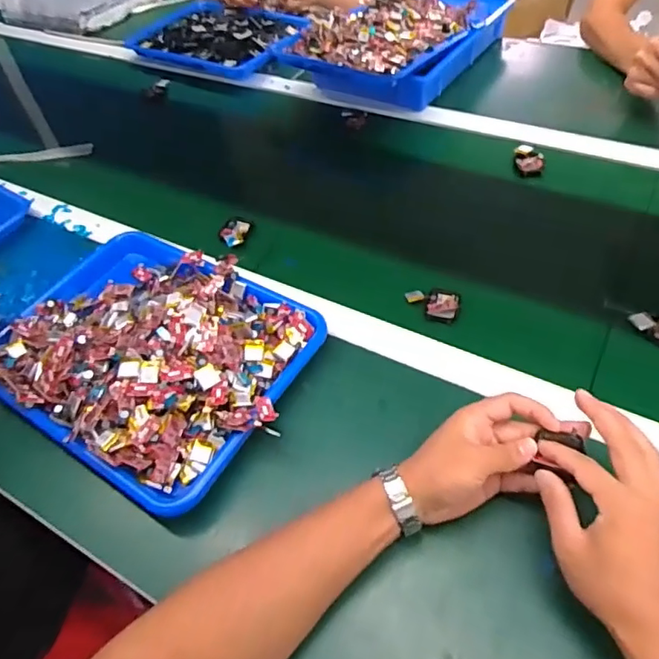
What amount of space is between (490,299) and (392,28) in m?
0.481

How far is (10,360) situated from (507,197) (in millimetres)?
924

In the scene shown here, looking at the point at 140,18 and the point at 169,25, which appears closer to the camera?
the point at 169,25

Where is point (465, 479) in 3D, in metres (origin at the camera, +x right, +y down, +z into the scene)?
(0.104, 0.114, 0.420)

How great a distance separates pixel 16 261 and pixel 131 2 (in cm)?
80.1

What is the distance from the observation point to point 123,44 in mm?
1027

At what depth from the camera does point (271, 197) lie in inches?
44.73

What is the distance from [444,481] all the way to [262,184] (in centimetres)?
85.7

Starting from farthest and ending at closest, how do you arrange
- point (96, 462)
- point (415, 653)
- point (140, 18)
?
1. point (140, 18)
2. point (96, 462)
3. point (415, 653)

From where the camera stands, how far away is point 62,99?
4.534ft

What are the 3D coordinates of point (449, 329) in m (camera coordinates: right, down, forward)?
(0.131, -0.001, 0.590)

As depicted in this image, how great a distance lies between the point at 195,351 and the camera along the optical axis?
544mm

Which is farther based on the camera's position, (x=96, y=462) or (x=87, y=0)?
(x=87, y=0)

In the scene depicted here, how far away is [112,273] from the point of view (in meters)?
0.693

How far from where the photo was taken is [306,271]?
63.8 cm

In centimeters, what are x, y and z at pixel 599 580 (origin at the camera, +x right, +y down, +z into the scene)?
(17.3, 16.0, 35.4)

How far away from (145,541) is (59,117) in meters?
1.198

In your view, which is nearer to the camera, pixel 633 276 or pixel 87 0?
pixel 633 276

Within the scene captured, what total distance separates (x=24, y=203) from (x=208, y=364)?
456mm

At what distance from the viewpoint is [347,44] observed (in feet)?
2.673

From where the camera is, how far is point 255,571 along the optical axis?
42.0 centimetres

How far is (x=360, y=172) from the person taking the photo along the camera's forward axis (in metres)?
1.139

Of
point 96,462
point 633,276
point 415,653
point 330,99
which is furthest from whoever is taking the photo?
point 633,276
